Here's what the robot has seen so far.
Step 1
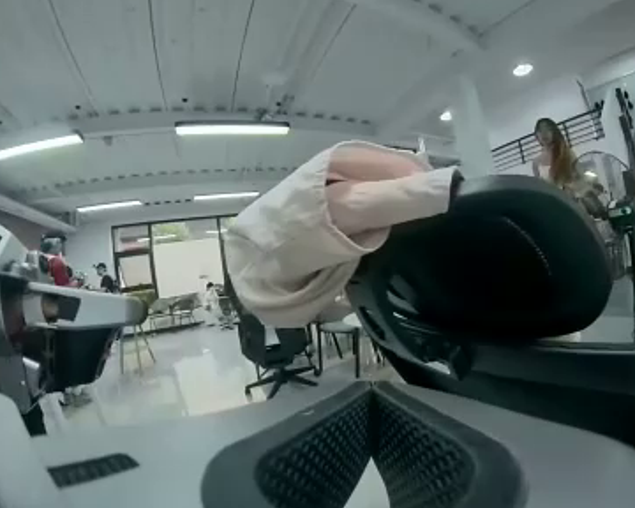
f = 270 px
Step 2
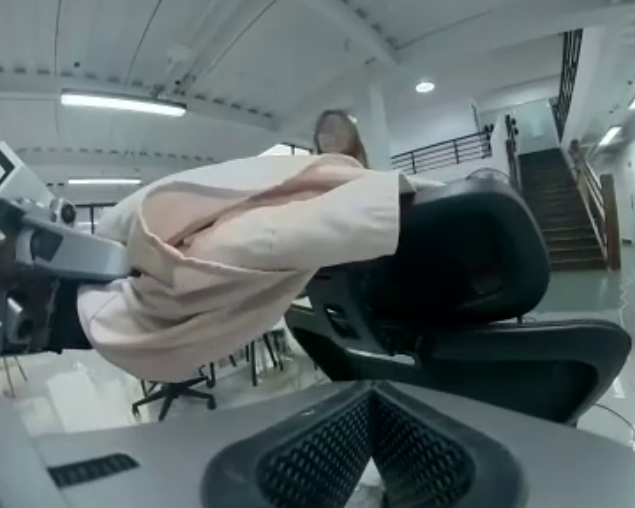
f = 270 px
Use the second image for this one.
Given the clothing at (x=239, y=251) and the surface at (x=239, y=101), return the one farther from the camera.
the surface at (x=239, y=101)

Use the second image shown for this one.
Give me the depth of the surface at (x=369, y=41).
1.88m

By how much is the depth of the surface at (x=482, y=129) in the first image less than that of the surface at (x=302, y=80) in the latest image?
0.68m

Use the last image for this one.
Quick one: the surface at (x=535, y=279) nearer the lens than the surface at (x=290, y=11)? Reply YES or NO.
YES

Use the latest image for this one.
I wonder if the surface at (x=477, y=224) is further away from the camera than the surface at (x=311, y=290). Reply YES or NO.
NO

